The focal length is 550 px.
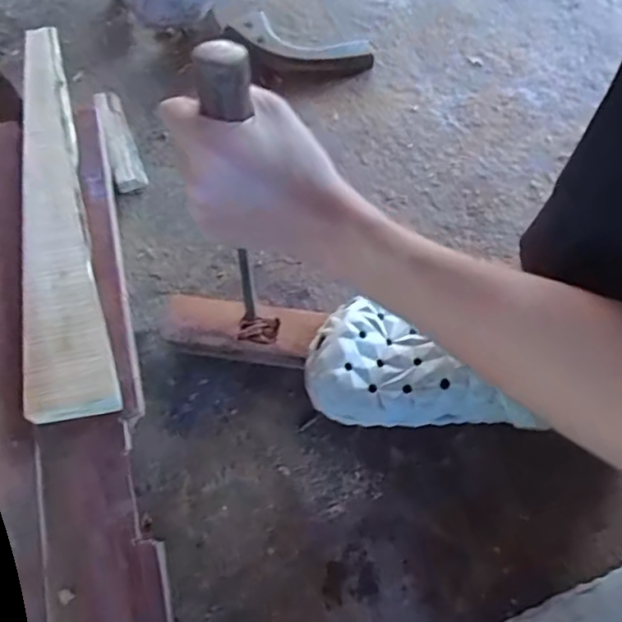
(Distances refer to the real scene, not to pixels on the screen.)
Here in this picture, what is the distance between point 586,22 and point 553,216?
0.485 m

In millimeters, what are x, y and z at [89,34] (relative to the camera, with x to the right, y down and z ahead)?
(-261, -325, 651)

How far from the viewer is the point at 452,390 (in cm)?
42.2

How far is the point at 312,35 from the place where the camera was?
0.666 metres

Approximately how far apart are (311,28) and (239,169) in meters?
0.444

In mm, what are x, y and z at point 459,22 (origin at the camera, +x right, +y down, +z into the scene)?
(183, -355, 680)

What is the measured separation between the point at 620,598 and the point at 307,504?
0.778ft

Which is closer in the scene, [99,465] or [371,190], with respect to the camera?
[99,465]

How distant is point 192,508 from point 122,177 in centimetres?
32.8

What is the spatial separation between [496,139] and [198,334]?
1.299 ft

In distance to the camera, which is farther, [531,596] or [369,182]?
[369,182]

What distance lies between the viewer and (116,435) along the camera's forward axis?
392 mm

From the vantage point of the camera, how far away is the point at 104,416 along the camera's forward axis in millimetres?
395

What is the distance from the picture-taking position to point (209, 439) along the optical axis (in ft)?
1.585

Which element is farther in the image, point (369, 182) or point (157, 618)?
point (369, 182)

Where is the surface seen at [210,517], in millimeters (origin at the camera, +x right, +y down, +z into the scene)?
(-83, 171, 461)

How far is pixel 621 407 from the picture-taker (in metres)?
0.254

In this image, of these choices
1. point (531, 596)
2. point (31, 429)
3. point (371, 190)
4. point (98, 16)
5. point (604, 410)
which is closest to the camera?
point (604, 410)

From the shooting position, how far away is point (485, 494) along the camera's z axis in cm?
47.4

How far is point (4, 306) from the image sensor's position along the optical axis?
428mm

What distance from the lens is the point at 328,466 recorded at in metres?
0.479

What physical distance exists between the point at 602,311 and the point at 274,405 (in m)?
0.289

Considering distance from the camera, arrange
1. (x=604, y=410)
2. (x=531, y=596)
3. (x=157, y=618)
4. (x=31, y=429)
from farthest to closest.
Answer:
1. (x=531, y=596)
2. (x=31, y=429)
3. (x=157, y=618)
4. (x=604, y=410)
